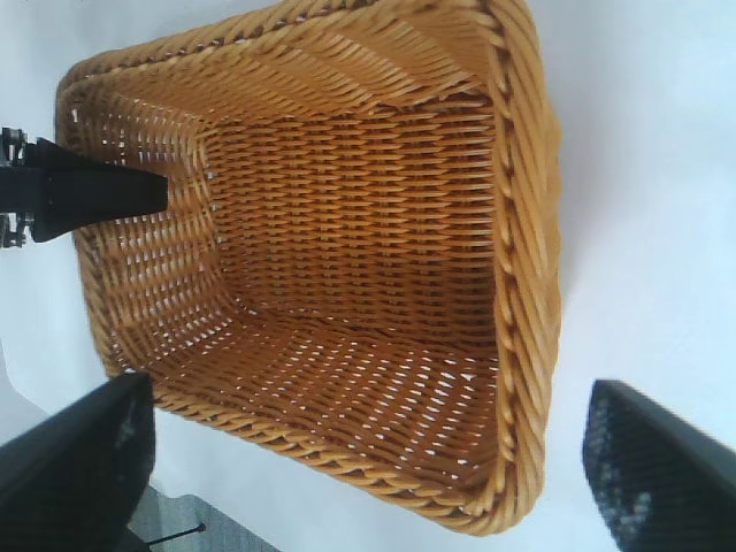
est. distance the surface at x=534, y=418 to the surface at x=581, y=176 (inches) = 4.5
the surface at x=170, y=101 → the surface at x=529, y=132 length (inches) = 9.2
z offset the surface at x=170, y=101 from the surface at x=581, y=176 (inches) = 3.2
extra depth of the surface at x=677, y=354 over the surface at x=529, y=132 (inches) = 2.8
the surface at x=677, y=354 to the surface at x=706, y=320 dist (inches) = 0.7
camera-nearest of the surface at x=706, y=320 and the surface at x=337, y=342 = surface at x=706, y=320
